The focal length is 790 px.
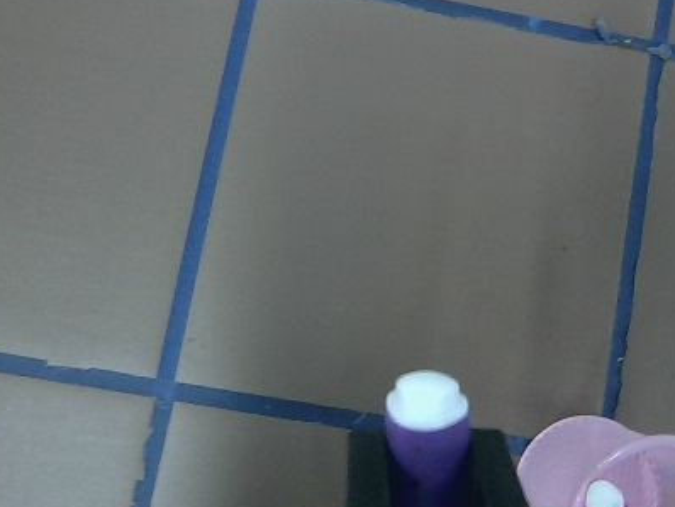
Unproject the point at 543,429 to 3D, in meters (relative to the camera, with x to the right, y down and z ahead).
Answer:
(0.113, 0.096, 0.436)

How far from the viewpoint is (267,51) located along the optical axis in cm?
44.4

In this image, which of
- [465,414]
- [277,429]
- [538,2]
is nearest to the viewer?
[465,414]

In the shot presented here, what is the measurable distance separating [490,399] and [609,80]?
199 millimetres

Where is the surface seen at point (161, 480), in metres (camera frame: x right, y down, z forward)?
(-0.091, 0.118, 0.424)

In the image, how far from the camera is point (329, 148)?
17.42 inches

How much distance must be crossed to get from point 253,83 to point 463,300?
170mm

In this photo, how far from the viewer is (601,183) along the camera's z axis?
0.450 metres

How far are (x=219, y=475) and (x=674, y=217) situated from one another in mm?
293

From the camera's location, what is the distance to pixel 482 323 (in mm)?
440

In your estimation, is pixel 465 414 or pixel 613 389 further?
pixel 613 389

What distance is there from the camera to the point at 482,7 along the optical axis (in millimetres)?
454

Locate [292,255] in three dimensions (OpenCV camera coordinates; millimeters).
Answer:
(-25, 1, 437)

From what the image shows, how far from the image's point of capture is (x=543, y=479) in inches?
16.28

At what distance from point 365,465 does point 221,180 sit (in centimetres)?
31.5

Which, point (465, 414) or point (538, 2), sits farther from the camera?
point (538, 2)

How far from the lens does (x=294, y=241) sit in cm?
43.7

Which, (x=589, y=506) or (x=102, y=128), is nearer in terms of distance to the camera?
(x=589, y=506)

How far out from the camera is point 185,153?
0.437 meters

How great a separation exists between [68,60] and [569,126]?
28.7cm

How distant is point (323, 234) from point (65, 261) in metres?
0.139

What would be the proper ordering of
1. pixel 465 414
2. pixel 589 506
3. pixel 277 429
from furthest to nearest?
pixel 277 429 > pixel 589 506 > pixel 465 414

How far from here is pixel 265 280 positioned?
0.435 metres
